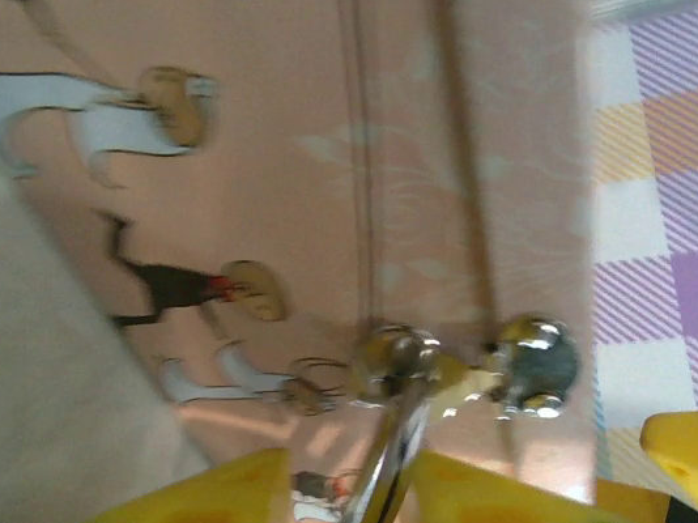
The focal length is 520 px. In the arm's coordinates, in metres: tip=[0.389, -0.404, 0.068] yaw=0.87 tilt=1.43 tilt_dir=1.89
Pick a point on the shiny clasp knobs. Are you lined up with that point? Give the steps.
Shiny clasp knobs: at (530, 361)
Spot straight below the gripper: (148, 488)
Gap right in the image ≈ -0.014 m (measured in the arm's xy plane; from this camera angle, the point appears right of the landing spot)
Gap up in the image ≈ 0.012 m
Image right, in the arm's axes = (cos(yaw), sin(yaw)) = (cos(0.87), sin(0.87)) = (0.645, 0.764)
Image up, in the arm's axes = (-sin(yaw), cos(yaw)) = (-0.764, 0.645)
Move = gap right × image right + gap up × image up = -0.014 × (0.645, 0.764) + 0.012 × (-0.764, 0.645) = (-0.018, -0.003) m
New position = tip + move = (0.389, -0.404) + (-0.018, -0.003) = (0.371, -0.407) m
Distance to move = √((-0.018)² + (-0.003)²) = 0.018 m
Lined up (within 0.02 m)? 0.018 < 0.02, so yes
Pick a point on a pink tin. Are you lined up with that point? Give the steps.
Pink tin: at (319, 123)
Spot straight below the gripper: (148, 488)
Gap right in the image ≈ -0.050 m (measured in the arm's xy plane; from this camera angle, the point appears right of the landing spot)
Gap up in the image ≈ 0.033 m
Image right, in the arm's axes = (cos(yaw), sin(yaw)) = (cos(0.87), sin(0.87)) = (0.645, 0.764)
Image up, in the arm's axes = (-sin(yaw), cos(yaw)) = (-0.764, 0.645)
Move = gap right × image right + gap up × image up = -0.050 × (0.645, 0.764) + 0.033 × (-0.764, 0.645) = (-0.057, -0.017) m
New position = tip + move = (0.389, -0.404) + (-0.057, -0.017) = (0.332, -0.421) m
Distance to move = √((-0.057)² + (-0.017)²) = 0.059 m
Lined up (within 0.02 m)? 0.059 ≥ 0.02, so no
